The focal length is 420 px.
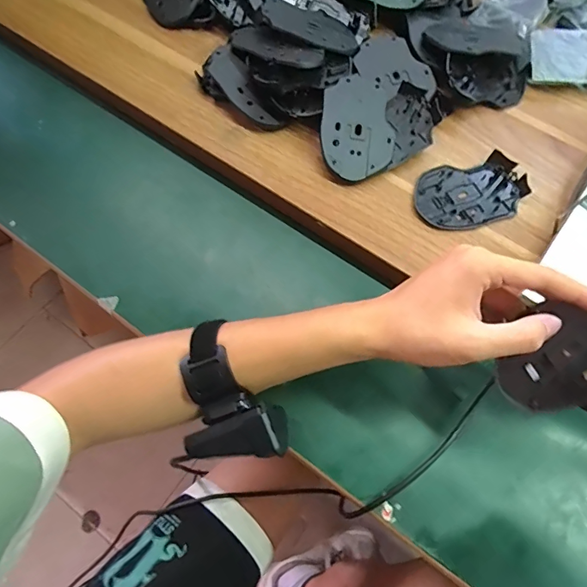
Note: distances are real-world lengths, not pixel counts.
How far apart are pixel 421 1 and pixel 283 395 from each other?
48.8 cm

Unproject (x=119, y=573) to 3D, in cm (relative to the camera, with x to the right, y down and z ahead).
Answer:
(-18.0, 29.0, 43.8)

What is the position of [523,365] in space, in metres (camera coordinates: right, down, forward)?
(0.160, 0.050, 0.297)

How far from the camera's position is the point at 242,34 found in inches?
18.39

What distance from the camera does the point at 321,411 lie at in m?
0.364

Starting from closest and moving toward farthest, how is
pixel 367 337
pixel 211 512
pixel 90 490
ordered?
pixel 367 337 → pixel 211 512 → pixel 90 490

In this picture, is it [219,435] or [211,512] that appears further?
[211,512]

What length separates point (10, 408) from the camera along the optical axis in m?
0.297

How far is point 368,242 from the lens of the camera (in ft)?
1.310

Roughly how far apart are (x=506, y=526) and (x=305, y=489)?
212 millimetres

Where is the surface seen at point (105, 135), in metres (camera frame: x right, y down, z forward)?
(-0.221, -0.186, 0.493)

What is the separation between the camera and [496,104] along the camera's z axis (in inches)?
19.04

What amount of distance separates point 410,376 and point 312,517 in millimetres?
775

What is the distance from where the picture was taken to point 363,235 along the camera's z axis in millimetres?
401

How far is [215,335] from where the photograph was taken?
31.8 cm

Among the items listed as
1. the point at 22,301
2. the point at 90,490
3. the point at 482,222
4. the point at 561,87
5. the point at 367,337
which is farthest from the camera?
the point at 22,301

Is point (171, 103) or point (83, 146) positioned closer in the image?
point (171, 103)

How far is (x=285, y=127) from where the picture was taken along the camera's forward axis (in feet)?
1.474

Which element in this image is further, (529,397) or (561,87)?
(561,87)

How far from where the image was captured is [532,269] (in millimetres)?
269

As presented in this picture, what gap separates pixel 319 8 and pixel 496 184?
299mm

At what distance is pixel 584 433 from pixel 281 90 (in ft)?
1.374

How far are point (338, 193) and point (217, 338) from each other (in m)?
0.195
